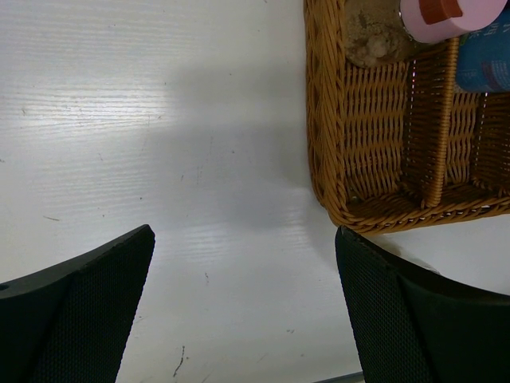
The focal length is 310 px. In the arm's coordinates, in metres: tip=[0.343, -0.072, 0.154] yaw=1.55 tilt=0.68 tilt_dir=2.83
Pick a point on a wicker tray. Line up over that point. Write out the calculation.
Wicker tray: at (408, 153)
Going straight down, the gripper lands at: (213, 176)
Gap right in the image ≈ 0.188 m
Gap up in the image ≈ 0.020 m
Image right, in the arm's axes = (cos(yaw), sin(yaw)) = (cos(1.55), sin(1.55)) = (0.021, 1.000)
Image up, in the arm's axes = (-sin(yaw), cos(yaw)) = (-1.000, 0.021)
Move = gap right × image right + gap up × image up = 0.188 × (0.021, 1.000) + 0.020 × (-1.000, 0.021) = (-0.016, 0.188) m
Goal = tip + move = (0.343, -0.072) + (-0.016, 0.188) = (0.327, 0.116) m
Distance to move = √((-0.016)² + 0.188²) = 0.189 m
Already lined up (within 0.02 m)? 0.189 ≥ 0.02, so no
